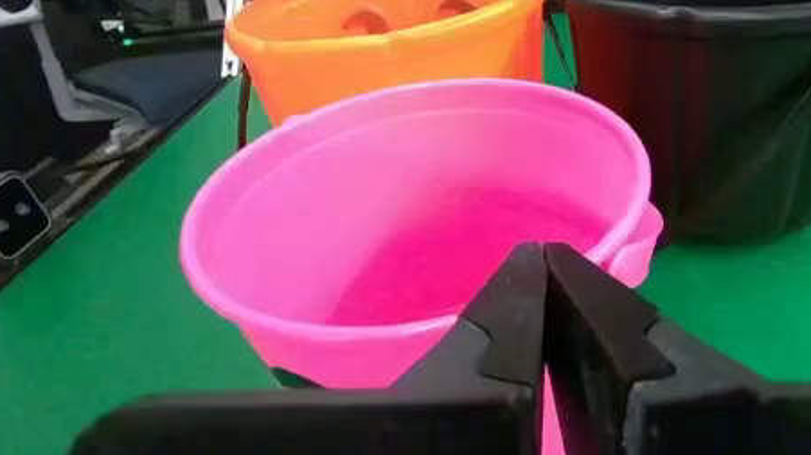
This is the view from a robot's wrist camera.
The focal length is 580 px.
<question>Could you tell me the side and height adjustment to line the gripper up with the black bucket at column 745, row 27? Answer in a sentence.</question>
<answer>Move 8.7cm right and 2.7cm up to align with the black bucket at column 745, row 27.</answer>
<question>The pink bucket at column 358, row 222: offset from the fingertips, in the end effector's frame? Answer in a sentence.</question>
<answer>Measured from the fingertips in the gripper's frame, the pink bucket at column 358, row 222 lies 7.1cm left, 5.8cm down and 13.9cm forward.</answer>
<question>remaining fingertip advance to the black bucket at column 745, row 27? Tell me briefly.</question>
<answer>13.6cm more.</answer>
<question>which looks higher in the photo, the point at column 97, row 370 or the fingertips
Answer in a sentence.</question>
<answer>The fingertips are higher in the photo.</answer>
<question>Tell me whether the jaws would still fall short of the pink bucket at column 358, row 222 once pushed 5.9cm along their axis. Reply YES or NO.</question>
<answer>YES.</answer>
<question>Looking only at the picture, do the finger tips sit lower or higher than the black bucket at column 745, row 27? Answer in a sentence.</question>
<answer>The finger tips are lower in the picture.</answer>
